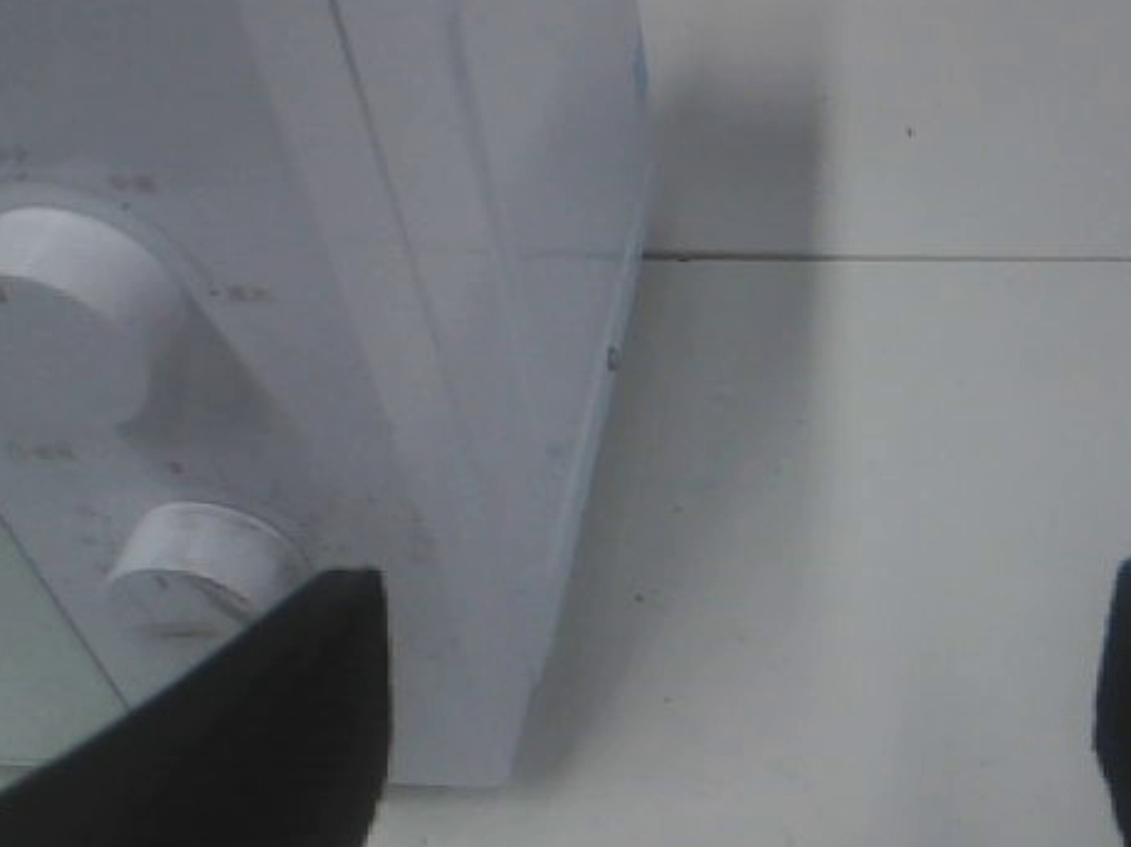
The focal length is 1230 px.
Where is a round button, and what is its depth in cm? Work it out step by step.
Position in the image: (70, 312)
Endpoints: (71, 213), (71, 421)
Apparent size = 421 − 213 = 208 px
True size ≈ 3.7 cm
Distance from the camera = focal length × true size ÷ apparent size = 1230 × 3.7 ÷ 208 = 21.9 cm
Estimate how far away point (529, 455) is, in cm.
33.6
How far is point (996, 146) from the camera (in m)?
0.582
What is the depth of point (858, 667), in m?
0.369
